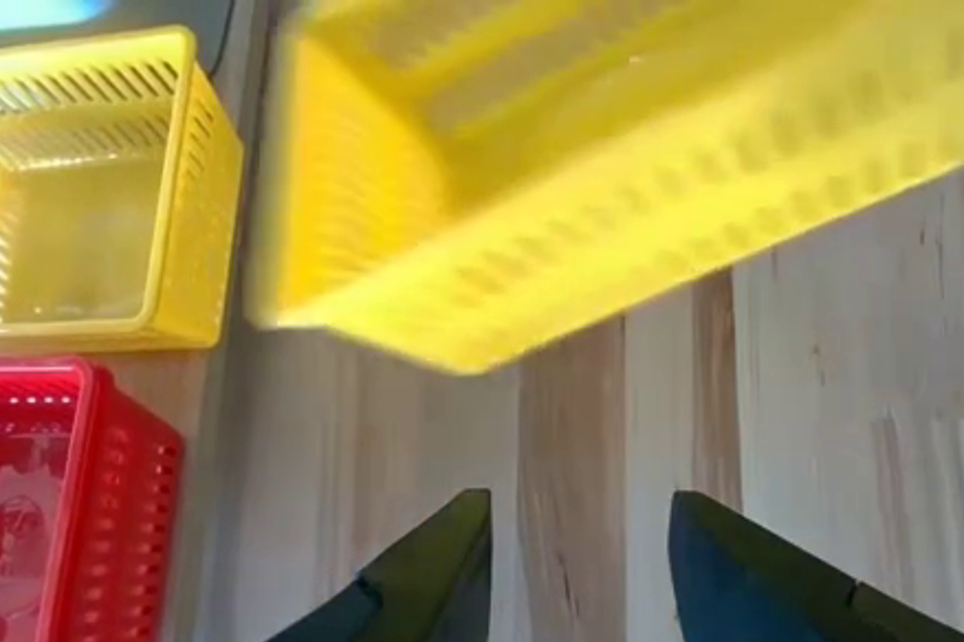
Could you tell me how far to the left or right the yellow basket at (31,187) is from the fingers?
left by 10.6 inches

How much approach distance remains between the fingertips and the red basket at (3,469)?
7.7 inches

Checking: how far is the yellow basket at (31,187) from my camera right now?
14.4 inches

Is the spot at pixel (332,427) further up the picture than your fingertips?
yes

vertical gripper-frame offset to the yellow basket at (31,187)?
up by 1.4 inches

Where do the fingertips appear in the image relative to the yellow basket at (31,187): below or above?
below

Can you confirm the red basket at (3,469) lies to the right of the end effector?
no

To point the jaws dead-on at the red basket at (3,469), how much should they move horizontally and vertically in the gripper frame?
left by 9.9 inches / down by 3.3 inches

